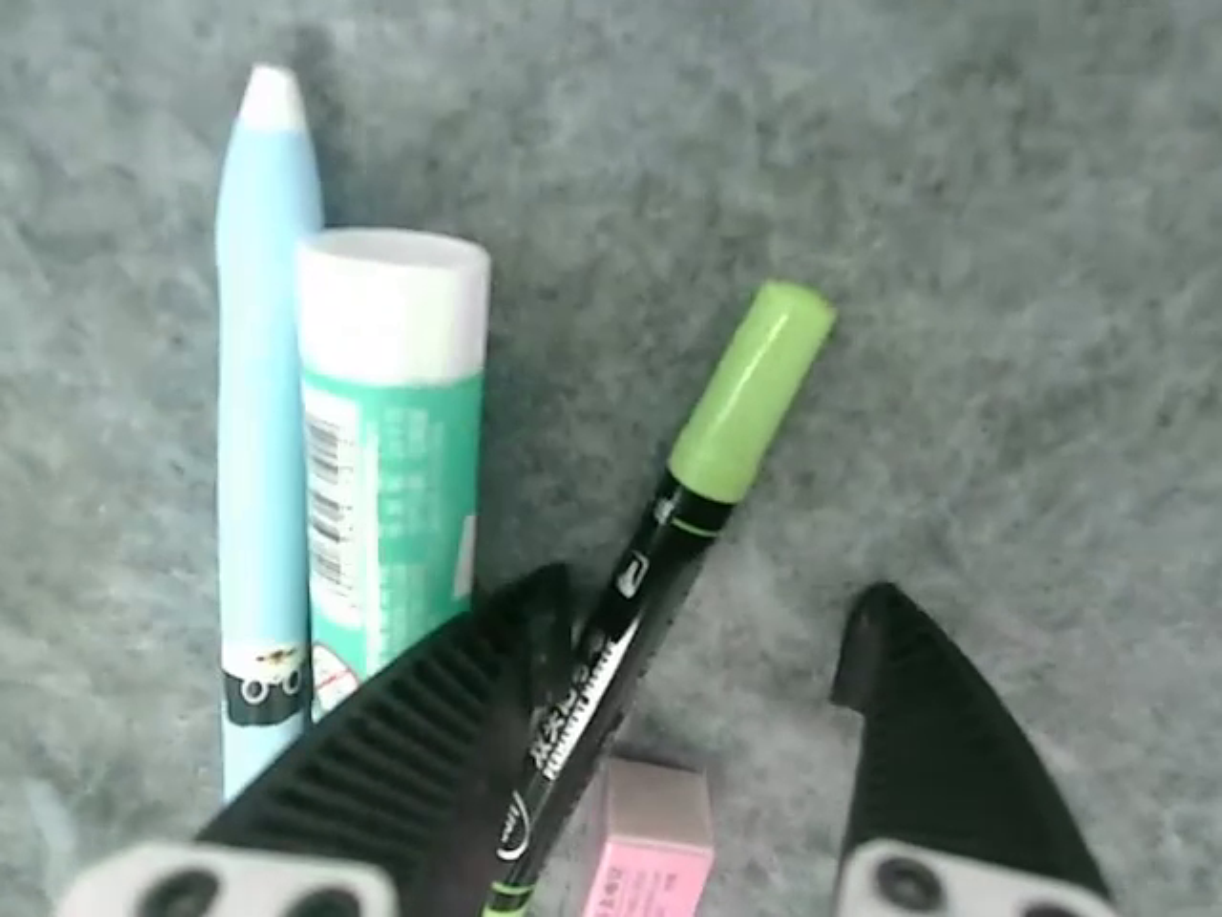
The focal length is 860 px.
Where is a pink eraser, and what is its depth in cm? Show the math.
Position in the image: (640, 841)
Edge pixels: (602, 837), (712, 854)
Span in pixels = √((712 − 602)² + (854 − 837)²) = 111 px
Real span ≈ 1.5 cm
Depth = focal length × real span ÷ span in pixels = 860 × 1.5 ÷ 111 = 11.6 cm
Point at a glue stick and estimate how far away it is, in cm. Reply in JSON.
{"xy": [384, 440], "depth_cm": 9.0}
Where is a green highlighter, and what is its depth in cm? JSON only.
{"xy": [736, 409], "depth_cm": 9.7}
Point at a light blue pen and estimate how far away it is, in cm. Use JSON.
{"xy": [258, 383], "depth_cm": 9.5}
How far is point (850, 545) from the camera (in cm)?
10.9
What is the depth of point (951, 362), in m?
0.100
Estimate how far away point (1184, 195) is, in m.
0.092
